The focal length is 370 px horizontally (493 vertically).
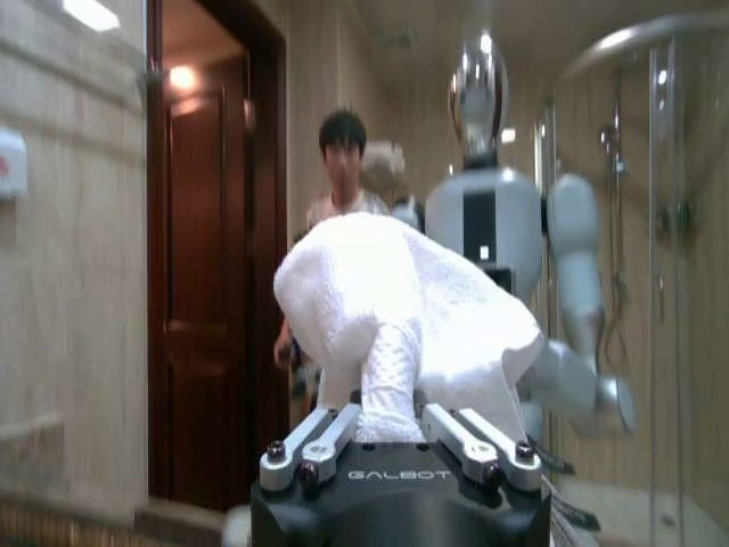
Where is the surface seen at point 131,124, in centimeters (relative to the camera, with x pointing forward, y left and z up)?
(112.8, 73.2, 34.3)

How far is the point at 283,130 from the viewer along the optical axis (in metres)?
1.894

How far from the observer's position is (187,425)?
78.51 inches

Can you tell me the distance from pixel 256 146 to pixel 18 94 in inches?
43.00

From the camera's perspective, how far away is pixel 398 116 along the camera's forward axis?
9.194 ft

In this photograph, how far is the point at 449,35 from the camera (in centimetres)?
231.5

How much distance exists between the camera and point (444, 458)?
0.134 m

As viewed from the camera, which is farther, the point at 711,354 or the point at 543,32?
the point at 543,32

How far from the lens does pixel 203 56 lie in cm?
200.4

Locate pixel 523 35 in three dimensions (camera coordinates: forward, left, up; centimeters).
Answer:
(232.4, -95.9, 112.1)

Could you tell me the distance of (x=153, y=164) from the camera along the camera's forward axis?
119.7cm

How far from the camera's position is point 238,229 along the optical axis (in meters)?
1.925

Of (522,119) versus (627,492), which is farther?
(522,119)

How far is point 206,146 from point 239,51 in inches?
16.19

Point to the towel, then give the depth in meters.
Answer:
[398,313], 0.188 meters

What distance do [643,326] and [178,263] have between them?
8.998 ft

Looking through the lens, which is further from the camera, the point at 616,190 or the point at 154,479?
the point at 616,190

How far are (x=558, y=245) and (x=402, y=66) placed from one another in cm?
200.6
